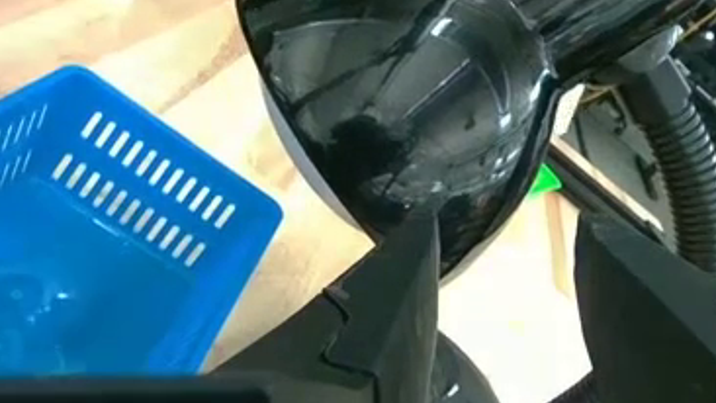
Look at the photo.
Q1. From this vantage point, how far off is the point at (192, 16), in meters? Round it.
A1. 0.50 m

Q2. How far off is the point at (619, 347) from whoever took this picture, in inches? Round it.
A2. 4 in

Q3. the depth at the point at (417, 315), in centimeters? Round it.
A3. 9 cm

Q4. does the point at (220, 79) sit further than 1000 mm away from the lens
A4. no

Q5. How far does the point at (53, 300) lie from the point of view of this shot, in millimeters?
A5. 283 mm

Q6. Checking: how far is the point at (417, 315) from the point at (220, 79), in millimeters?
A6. 410 mm

